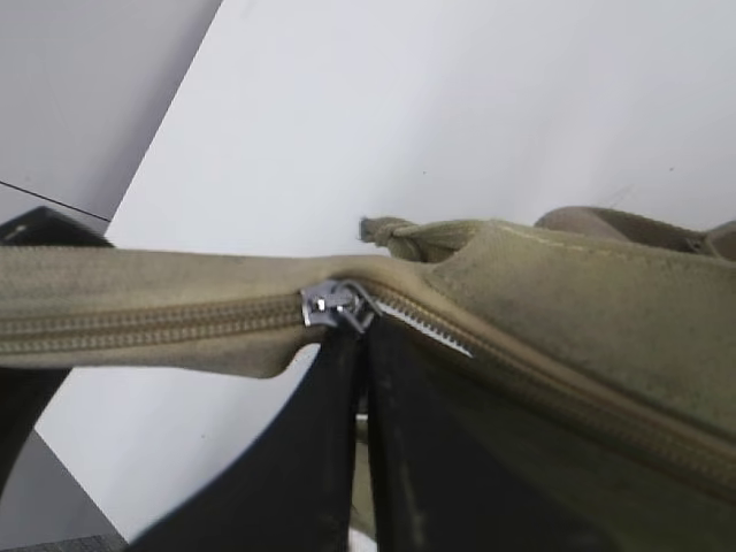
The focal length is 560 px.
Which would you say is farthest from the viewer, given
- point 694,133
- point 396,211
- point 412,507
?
point 396,211

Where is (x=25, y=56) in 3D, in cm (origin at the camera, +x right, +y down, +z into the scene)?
(-31.8, -18.3, 52.3)

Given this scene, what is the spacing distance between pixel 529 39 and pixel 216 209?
0.267 meters

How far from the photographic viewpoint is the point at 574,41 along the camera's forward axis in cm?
34.7

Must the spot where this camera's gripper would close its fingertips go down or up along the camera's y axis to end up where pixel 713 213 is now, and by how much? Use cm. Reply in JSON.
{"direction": "up", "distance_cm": 4.6}

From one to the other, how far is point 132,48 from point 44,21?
81 mm

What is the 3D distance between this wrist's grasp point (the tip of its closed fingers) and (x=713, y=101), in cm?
27.7

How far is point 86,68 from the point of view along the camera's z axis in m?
0.561

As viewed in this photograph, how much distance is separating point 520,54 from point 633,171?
0.109m

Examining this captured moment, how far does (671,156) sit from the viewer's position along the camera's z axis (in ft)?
0.992

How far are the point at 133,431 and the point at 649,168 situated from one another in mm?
401

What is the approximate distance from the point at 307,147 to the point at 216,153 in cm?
9.6

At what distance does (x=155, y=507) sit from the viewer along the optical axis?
16.04 inches

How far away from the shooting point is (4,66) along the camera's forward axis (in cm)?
51.4

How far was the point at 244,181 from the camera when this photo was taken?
0.454 meters

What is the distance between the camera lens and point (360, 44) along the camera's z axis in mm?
431

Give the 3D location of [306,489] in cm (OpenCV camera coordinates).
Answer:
(-0.7, 2.7, 6.6)

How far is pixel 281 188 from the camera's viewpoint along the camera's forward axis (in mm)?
433

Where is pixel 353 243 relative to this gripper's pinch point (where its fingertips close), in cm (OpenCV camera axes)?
(-1.1, -3.4, 26.5)

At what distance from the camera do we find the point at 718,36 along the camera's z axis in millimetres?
308

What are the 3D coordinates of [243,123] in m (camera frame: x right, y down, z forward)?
(-0.107, -0.110, 0.473)

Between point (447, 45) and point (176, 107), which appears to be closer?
point (447, 45)

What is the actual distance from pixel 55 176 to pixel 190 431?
337mm

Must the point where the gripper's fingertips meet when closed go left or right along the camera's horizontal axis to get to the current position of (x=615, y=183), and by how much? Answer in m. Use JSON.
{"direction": "right", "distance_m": 0.136}

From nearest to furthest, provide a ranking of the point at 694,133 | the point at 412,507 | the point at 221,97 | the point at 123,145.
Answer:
the point at 412,507, the point at 694,133, the point at 221,97, the point at 123,145

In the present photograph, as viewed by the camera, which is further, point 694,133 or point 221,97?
point 221,97

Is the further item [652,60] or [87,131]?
[87,131]
